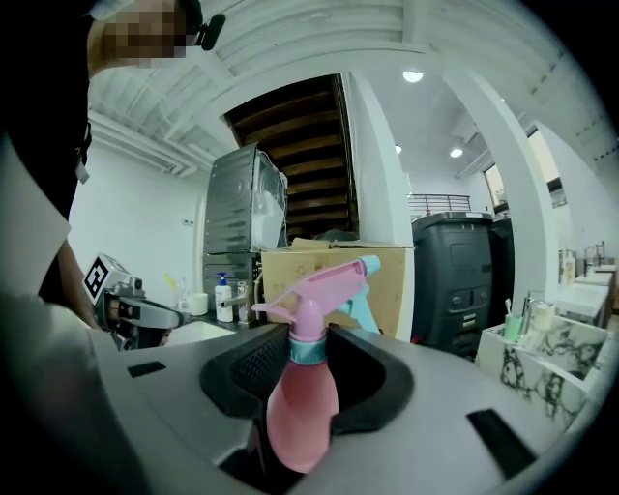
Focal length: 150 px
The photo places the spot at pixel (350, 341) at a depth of 8cm.
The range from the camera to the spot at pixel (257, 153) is 94cm.
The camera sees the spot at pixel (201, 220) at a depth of 224cm.
